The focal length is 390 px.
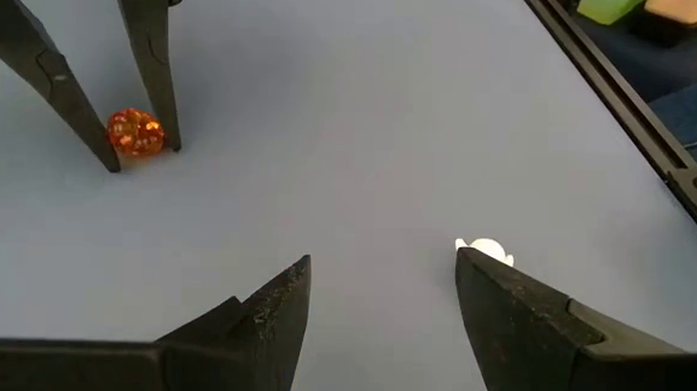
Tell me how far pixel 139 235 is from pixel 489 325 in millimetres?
138

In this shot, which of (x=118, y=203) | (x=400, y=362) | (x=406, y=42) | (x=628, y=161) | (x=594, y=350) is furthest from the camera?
(x=406, y=42)

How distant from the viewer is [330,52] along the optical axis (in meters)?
0.232

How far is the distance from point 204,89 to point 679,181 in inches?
9.26

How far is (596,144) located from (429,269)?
0.118m

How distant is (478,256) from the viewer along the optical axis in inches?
3.87

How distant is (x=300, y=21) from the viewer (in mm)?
249

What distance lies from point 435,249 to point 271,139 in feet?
0.307

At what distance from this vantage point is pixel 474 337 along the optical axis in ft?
0.305

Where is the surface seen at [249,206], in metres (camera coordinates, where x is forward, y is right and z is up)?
(0.169, -0.043, -0.005)

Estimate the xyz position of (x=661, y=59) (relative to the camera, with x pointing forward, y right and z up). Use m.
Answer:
(0.762, 0.602, 0.262)

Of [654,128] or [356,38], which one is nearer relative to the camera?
[654,128]

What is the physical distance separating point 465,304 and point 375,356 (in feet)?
0.173

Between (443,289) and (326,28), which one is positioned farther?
(326,28)

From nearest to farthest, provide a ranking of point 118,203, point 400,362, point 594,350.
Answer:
point 594,350 → point 400,362 → point 118,203

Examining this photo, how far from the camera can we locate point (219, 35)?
238 millimetres

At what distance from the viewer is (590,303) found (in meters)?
0.151

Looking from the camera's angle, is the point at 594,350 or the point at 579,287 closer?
the point at 594,350

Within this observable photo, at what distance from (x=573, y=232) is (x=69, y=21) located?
0.311m

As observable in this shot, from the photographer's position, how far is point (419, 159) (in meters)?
0.188

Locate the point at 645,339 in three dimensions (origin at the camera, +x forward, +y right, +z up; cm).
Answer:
(6.0, 4.5, -2.2)

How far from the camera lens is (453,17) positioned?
0.258 metres

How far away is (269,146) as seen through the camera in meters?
0.188
